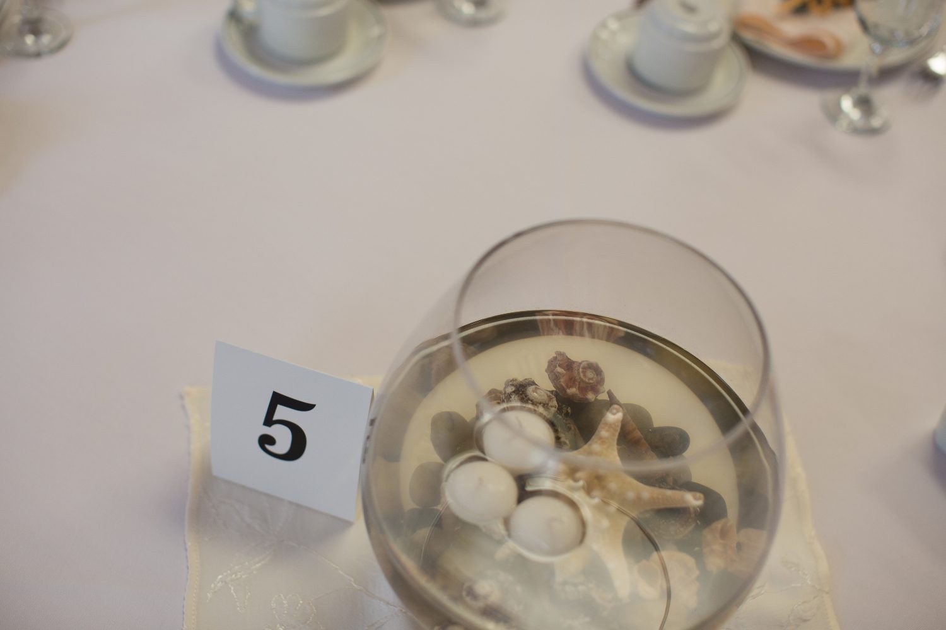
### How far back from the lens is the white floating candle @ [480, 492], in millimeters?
Roughly 628 millimeters.

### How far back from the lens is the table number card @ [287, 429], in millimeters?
Roughly 712 millimeters.

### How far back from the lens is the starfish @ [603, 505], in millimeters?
Roughly 626 millimeters.

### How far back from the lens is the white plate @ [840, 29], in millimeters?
Roughly 1119 millimeters.

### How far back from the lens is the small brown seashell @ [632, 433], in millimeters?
Roughly 677 millimeters.

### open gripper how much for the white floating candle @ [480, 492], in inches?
1.5 inches

